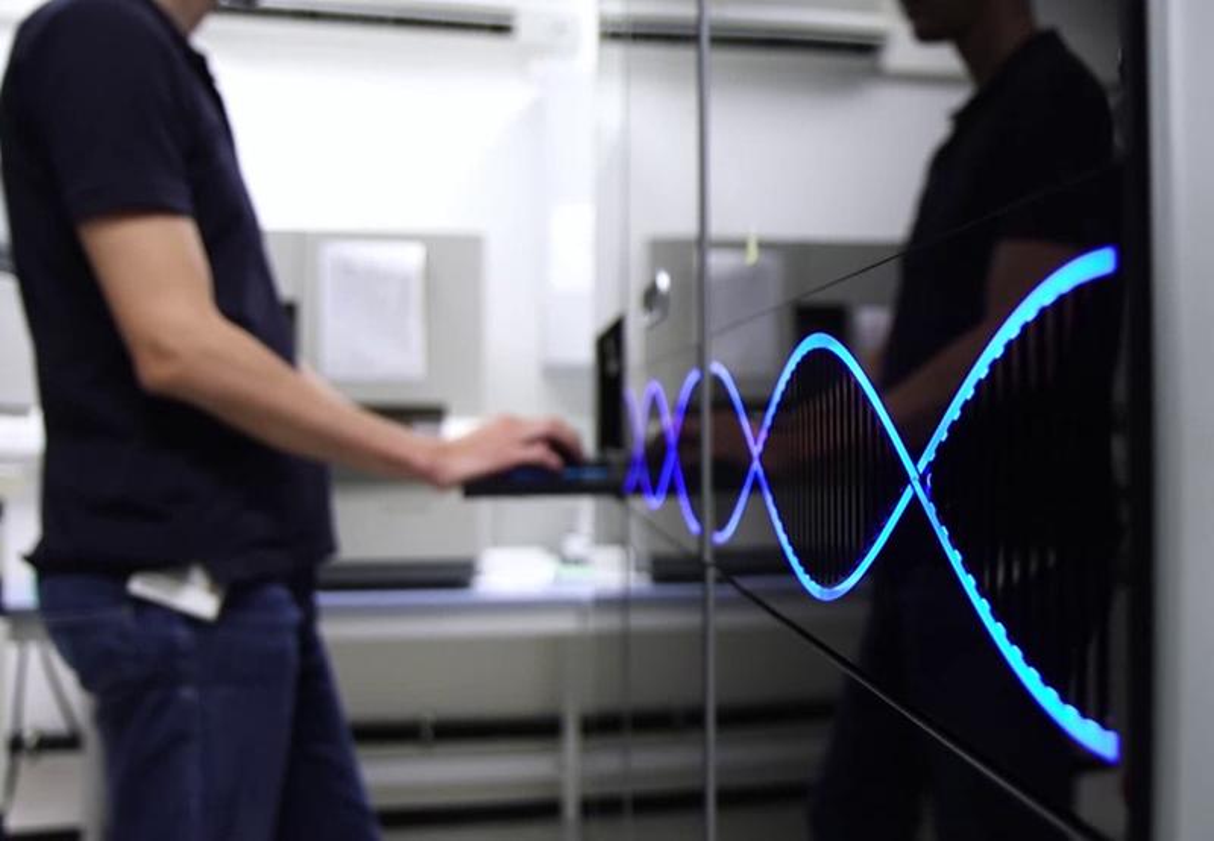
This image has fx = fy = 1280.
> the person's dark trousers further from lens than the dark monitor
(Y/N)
N
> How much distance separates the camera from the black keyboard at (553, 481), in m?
1.54 m
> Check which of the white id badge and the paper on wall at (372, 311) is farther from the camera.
The paper on wall
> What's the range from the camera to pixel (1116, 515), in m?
0.74 m
